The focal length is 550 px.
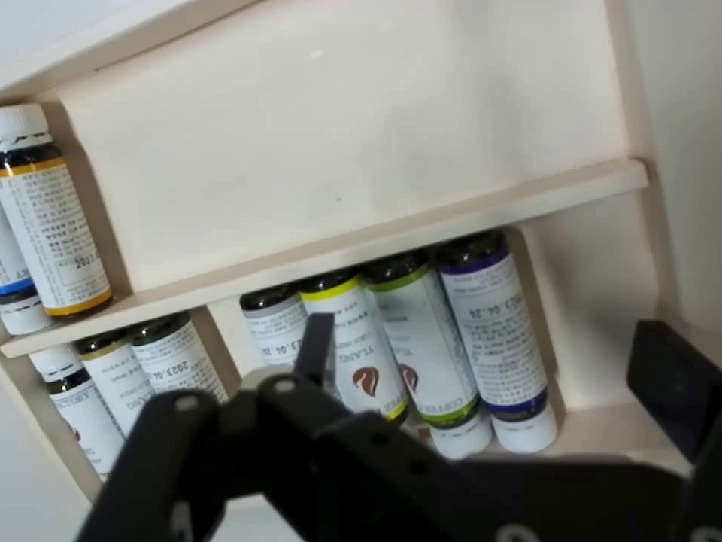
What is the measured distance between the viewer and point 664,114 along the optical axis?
142 mm

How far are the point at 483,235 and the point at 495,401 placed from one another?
5.9 cm

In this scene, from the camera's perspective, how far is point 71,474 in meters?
0.251

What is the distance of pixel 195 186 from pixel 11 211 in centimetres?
6.7

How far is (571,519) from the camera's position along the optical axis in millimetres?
82

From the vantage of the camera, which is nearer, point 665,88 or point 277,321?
point 665,88

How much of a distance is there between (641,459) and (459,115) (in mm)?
133

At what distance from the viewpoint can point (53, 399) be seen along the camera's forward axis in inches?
9.44

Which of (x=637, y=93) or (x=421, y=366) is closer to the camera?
(x=637, y=93)

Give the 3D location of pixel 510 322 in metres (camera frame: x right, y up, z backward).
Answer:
(0.049, -0.017, -0.181)

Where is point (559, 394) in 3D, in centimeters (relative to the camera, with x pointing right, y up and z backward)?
(7.6, -4.7, -20.8)

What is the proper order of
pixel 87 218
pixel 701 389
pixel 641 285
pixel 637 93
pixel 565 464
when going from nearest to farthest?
pixel 565 464
pixel 701 389
pixel 637 93
pixel 641 285
pixel 87 218

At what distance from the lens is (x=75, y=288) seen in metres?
0.219

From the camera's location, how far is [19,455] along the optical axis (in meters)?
0.296

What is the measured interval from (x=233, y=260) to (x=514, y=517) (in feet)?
0.554

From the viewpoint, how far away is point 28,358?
0.240 meters

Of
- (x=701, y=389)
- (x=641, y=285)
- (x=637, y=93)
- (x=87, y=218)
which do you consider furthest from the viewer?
(x=87, y=218)

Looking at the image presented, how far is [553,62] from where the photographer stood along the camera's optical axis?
16.8 centimetres

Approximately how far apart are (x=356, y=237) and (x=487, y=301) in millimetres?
51

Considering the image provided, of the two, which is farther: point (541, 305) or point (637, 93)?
point (541, 305)

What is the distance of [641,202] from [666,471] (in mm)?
105

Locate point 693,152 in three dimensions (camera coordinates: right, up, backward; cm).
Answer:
(8.8, 3.1, -14.4)

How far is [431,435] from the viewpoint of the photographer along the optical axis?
0.216 m
